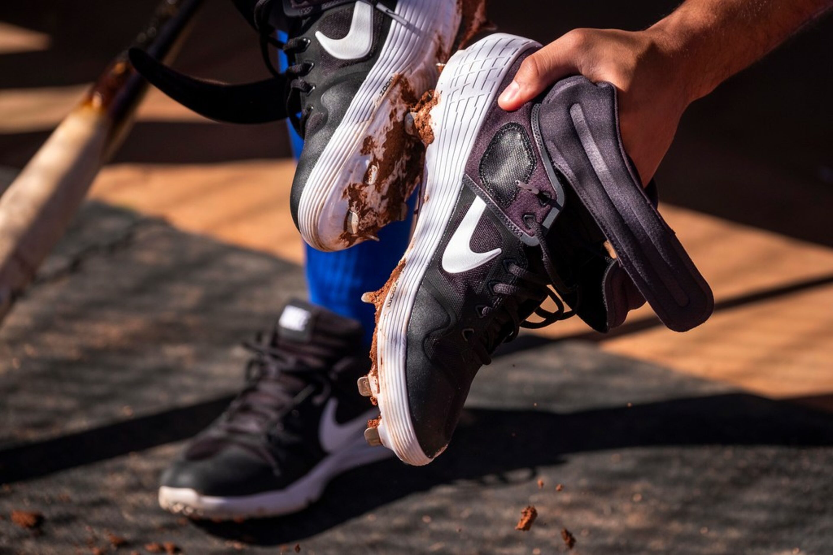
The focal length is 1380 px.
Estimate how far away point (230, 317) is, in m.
1.408
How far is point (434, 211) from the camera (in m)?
0.952
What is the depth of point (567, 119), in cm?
88.9
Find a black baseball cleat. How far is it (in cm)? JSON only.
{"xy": [513, 241], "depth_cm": 92.4}
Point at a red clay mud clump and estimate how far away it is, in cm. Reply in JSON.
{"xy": [387, 170], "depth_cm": 97.9}
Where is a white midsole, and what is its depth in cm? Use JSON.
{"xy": [441, 193], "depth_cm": 95.0}
